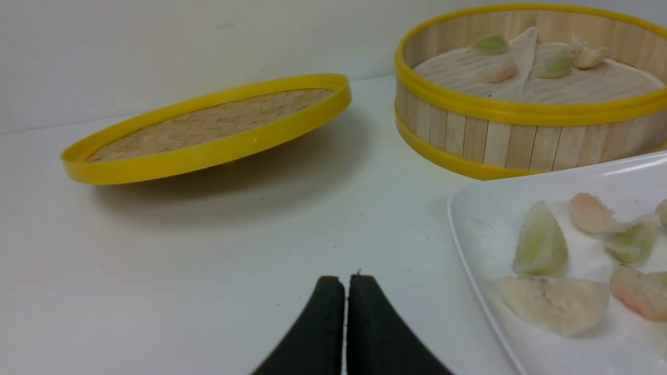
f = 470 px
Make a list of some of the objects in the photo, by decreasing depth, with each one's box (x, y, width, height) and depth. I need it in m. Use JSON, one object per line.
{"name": "green dumpling", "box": [469, 34, 40, 21], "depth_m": 0.571}
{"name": "white dumpling", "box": [570, 34, 39, 35], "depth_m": 0.533}
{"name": "green dumpling", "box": [536, 50, 36, 29], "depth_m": 0.520}
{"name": "yellow bamboo steamer lid", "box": [61, 74, 290, 111], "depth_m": 0.510}
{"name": "bamboo steamer basket", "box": [394, 4, 273, 176], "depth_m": 0.402}
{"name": "white plate", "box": [448, 152, 219, 223], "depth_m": 0.362}
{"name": "white dumpling", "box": [569, 193, 55, 41], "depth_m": 0.349}
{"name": "white dumpling", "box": [498, 277, 112, 60], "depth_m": 0.282}

